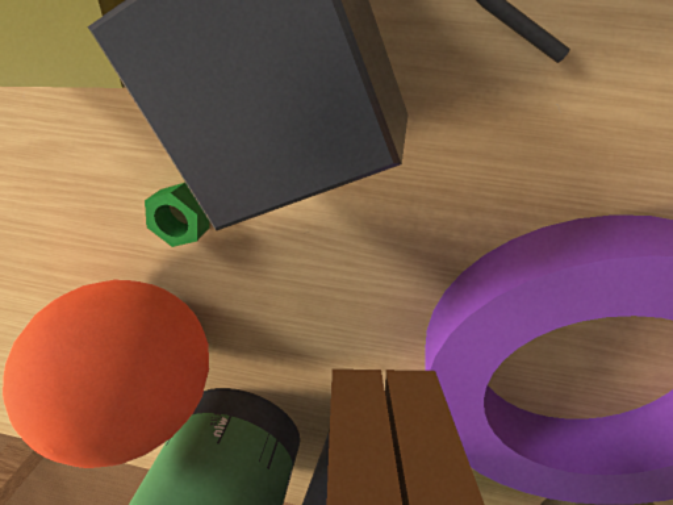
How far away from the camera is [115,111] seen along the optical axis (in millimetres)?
134

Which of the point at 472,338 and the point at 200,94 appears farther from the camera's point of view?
the point at 472,338

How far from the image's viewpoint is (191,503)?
15.3 centimetres

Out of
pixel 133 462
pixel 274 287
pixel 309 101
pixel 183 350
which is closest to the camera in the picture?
pixel 309 101

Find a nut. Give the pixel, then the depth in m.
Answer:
[168,221], 0.148 m

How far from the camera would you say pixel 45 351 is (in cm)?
12.2

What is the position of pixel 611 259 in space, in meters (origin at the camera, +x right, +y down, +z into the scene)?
(0.072, 0.002, 0.104)

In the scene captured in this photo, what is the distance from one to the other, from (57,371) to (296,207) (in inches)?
3.50

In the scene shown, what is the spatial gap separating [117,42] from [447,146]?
0.09 meters

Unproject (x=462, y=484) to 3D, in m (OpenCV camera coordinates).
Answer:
(0.019, 0.035, 0.061)

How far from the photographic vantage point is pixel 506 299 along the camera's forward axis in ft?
0.38

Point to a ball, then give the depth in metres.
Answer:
(105,374), 0.121 metres

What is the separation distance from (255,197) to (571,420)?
164 millimetres

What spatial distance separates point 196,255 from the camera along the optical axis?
160mm

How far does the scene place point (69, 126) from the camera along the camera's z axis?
14.0cm

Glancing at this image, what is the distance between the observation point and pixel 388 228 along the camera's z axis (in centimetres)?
13.8

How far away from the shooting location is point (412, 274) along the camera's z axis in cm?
14.6

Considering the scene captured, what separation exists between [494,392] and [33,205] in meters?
0.20

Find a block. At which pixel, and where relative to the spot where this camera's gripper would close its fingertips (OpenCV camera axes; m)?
[259,95], offset (-0.025, -0.065, -0.016)
